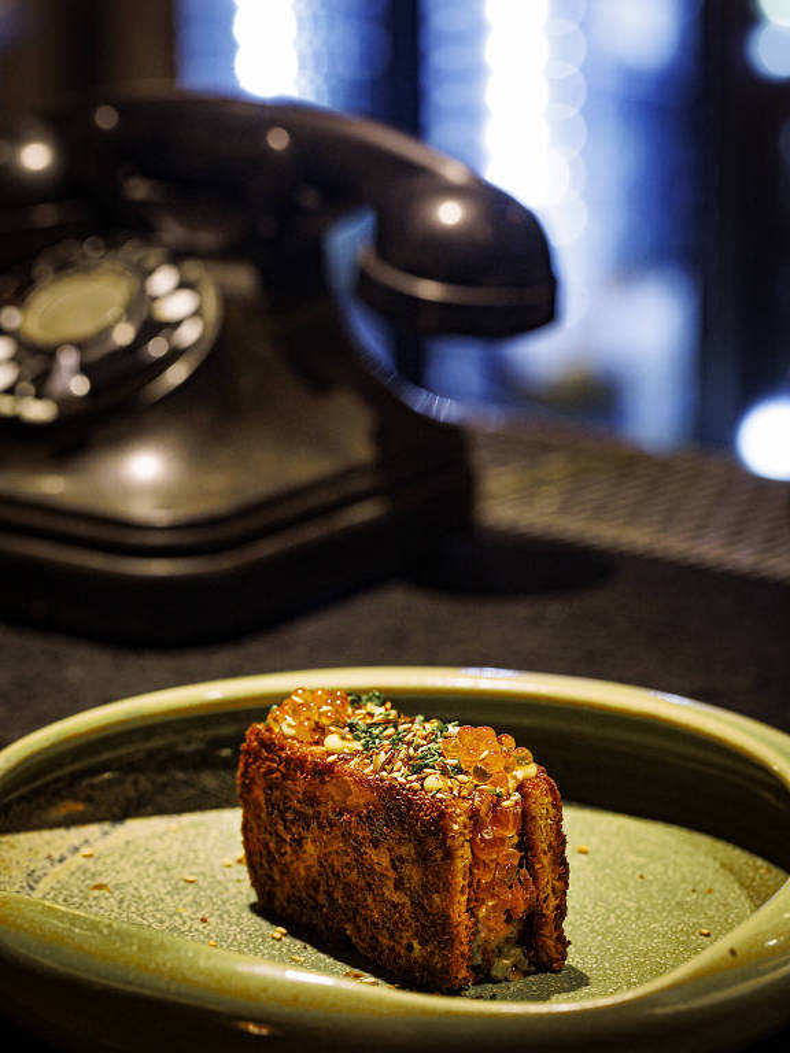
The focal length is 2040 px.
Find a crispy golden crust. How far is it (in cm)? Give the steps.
Pixel: (398, 867)
Edges: (239, 795), (563, 935)
Apparent size = √((563 − 239)² + (935 − 795)²) = 353 px
Physical size ≈ 6.8 cm
Depth = focal length × physical size ÷ apparent size = 2040 × 6.8 ÷ 353 = 39.3 cm
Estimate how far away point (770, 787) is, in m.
0.418
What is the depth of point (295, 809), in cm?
40.8
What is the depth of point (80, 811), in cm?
44.5
